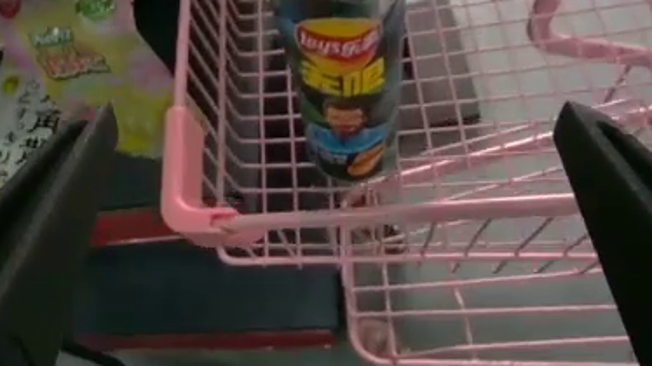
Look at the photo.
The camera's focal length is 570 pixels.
Query: what's the real distance point 168,89 to point 485,319
In mm, please. Roughly is fine.
Result: 677
Query: what's the real distance point 147,265 to point 105,88
In mm, please. Roughly is fine.
Result: 550
Query: what's the real distance point 27,47 to point 157,274
In mm, please. Roughly is fine.
Result: 568
Query: Give me the depth of point 168,89. In mm, please. Roughly is fine.
Result: 494
Query: Tell me how far into the scene point 147,265 sits, measured from the camera. In mm, please. Roughly is fine.
Result: 980
Query: Check which of point 27,47 and point 485,319 is farther from the camera.
Result: point 485,319
Query: How big is the depth gap between point 164,46 and point 105,88, in mm? Roughly is fine.
Result: 132
